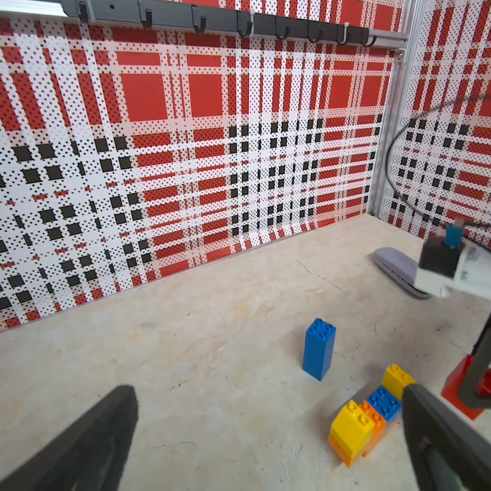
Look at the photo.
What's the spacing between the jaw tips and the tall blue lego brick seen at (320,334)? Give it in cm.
29.9 centimeters.
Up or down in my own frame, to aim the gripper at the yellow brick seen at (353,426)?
Down.
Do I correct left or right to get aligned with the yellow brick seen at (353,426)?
Right.
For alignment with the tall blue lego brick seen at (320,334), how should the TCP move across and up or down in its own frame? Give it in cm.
Right: 7.5 centimeters, down: 18.8 centimeters.
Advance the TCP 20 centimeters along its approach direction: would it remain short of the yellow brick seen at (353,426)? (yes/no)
No.
